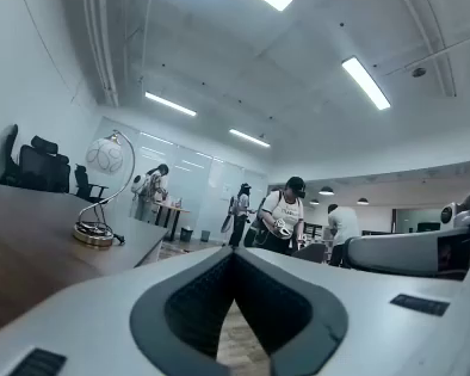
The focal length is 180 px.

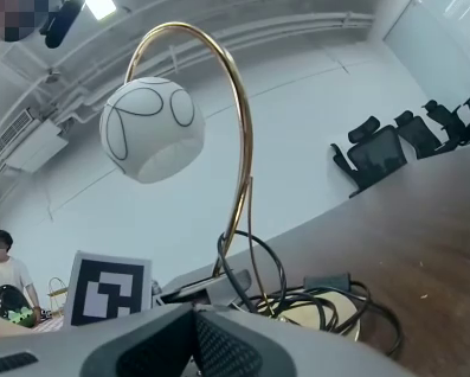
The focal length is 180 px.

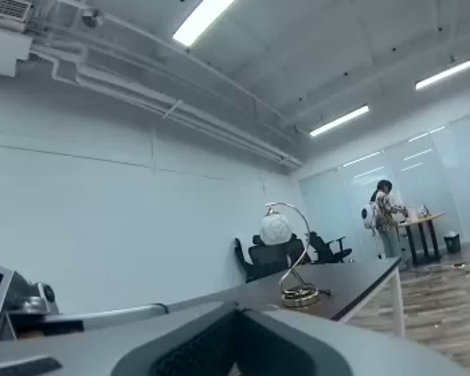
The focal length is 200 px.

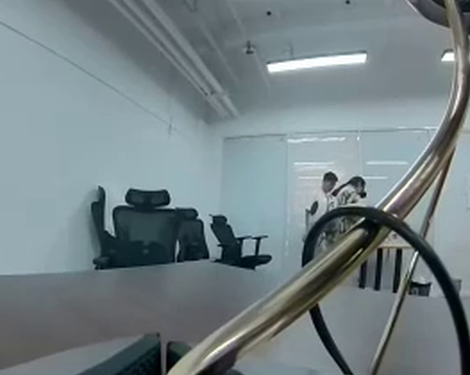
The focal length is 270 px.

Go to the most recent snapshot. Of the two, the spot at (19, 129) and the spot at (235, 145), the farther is the spot at (235, 145).
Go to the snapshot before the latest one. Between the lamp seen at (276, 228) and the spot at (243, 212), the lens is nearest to the lamp seen at (276, 228).
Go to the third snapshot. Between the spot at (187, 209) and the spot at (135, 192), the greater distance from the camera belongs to the spot at (187, 209).
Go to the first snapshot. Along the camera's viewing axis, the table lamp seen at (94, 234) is 0.5 m out.
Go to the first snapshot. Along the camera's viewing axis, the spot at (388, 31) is 1.4 m out.
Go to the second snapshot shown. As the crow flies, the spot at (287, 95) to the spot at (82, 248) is 3.3 m.
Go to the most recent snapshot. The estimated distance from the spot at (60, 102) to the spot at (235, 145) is 3.0 m.
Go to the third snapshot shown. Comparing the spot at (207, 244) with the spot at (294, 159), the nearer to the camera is the spot at (207, 244).
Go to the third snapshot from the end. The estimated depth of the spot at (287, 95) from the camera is 2.2 m.
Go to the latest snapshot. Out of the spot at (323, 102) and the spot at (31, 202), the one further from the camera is the spot at (323, 102).
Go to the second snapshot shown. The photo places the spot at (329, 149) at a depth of 2.1 m.
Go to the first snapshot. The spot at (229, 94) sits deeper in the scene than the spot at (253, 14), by 2.2 m.
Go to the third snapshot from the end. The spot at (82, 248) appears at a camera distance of 1.7 m.
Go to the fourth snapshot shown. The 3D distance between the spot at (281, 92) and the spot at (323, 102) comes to 0.7 m.
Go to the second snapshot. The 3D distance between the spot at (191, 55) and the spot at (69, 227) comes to 2.6 m.
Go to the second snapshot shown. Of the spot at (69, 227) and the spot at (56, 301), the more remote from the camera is the spot at (69, 227).
